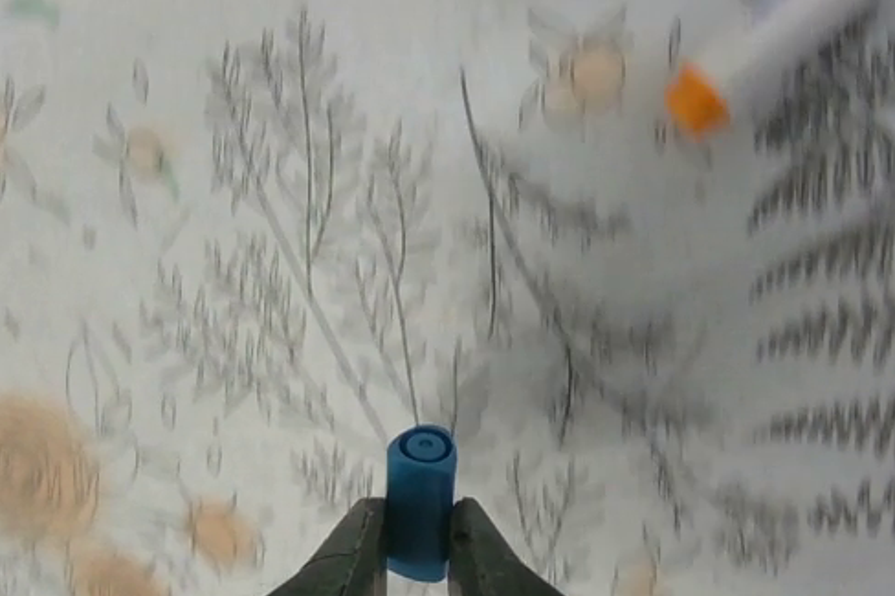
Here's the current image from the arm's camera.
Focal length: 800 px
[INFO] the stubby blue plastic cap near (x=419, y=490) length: 3 cm.
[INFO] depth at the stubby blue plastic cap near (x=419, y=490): 14 cm.
